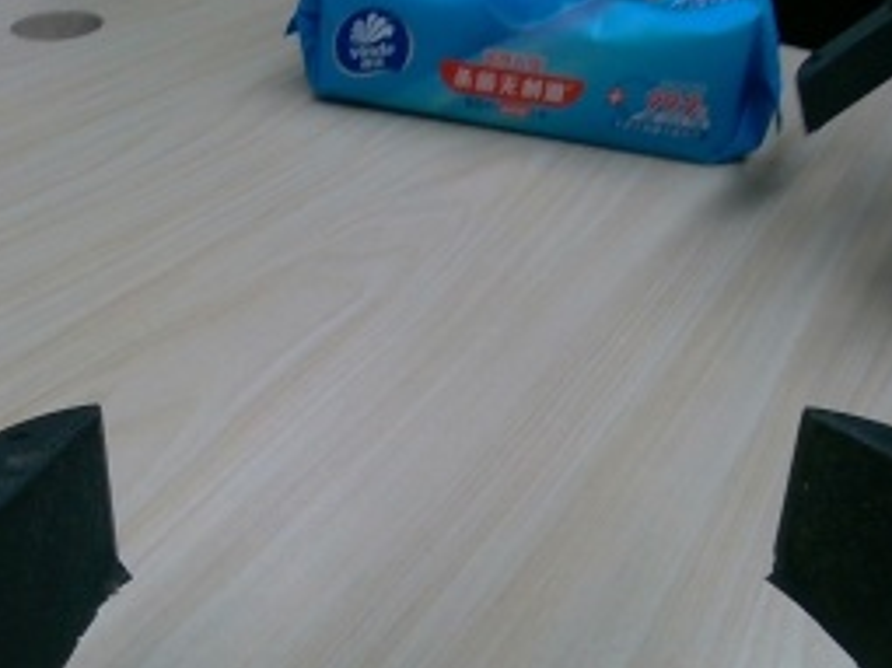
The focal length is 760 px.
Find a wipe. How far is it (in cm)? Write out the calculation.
Position in the image: (610, 57)
Edges: (306, 66), (778, 66)
Apparent size = 778 - 306 = 472 px
Real size: about 19.8 cm
Distance from the camera = focal length * real size / apparent size = 760 * 19.8 / 472 = 31.9 cm
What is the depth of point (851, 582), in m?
0.09
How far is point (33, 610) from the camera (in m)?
0.08
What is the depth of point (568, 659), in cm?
16.2
